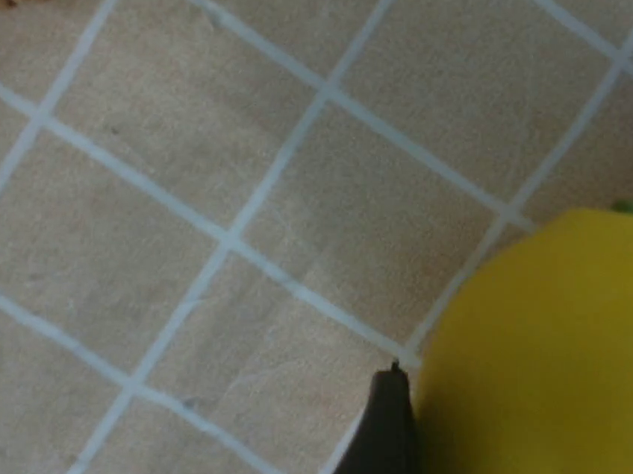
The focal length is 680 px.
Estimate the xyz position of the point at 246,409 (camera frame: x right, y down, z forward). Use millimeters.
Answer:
(-17, 42, 164)

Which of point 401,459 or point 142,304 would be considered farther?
point 142,304

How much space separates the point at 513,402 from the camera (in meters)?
0.099

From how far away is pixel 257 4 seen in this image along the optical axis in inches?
6.13

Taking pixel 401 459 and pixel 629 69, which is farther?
pixel 629 69

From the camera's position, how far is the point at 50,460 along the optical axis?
0.168 meters

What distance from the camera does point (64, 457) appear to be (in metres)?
0.167

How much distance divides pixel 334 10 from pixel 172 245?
0.216 ft

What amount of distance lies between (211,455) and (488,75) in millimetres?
112

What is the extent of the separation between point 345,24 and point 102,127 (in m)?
0.060

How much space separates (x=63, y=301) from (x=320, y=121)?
7.5 centimetres

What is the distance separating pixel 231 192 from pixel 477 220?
5.8 cm

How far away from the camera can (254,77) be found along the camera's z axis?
157mm

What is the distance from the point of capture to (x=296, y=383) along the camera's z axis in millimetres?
163

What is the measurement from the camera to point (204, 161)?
6.26 inches

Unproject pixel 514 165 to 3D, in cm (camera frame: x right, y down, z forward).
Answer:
(4.6, -1.7, 15.7)

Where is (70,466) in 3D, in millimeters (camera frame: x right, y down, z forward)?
(-60, 57, 168)

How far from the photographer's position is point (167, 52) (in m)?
0.157

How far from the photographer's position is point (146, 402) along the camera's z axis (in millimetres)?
165

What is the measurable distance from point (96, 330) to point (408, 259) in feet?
0.251

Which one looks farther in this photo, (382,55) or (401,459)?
(382,55)
